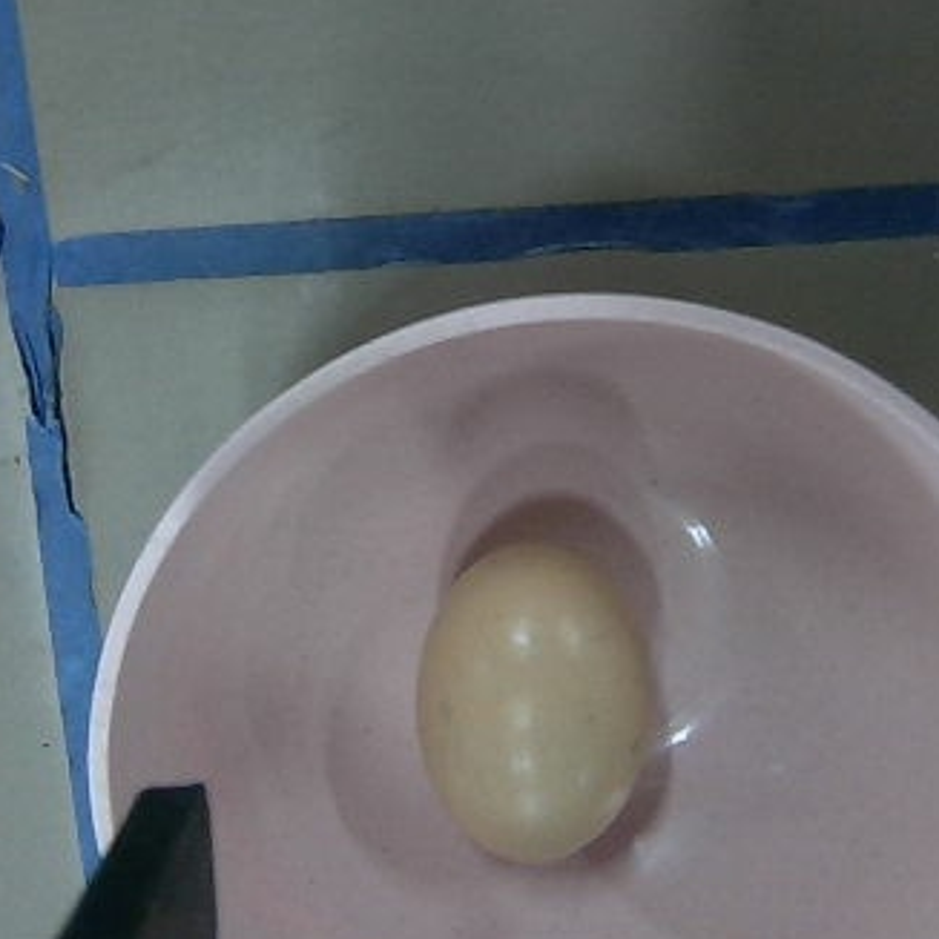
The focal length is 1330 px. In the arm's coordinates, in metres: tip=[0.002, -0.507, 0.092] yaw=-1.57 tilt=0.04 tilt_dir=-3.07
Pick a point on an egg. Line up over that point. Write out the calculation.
Egg: at (532, 693)
Spot straight below the gripper: (577, 604)
Error right in the picture ≈ -0.008 m
Error up in the picture ≈ -0.014 m
Picture right, in the arm's axes = (cos(yaw), sin(yaw)) = (cos(-1.57), sin(-1.57)) = (0.001, -1.000)
Picture up, in the arm's axes = (-sin(yaw), cos(yaw)) = (1.000, 0.001)
Move = error right × picture right + error up × picture up = -0.008 × (0.001, -1.000) + (-0.014) × (1.000, 0.001) = (-0.014, 0.008) m
Target = tip + move = (0.002, -0.507) + (-0.014, 0.008) = (-0.012, -0.499) m
Length of the move = √((-0.014)² + 0.008²) = 0.016 m
Lined up to begin with (within 0.02 m)? 0.016 < 0.02, so yes
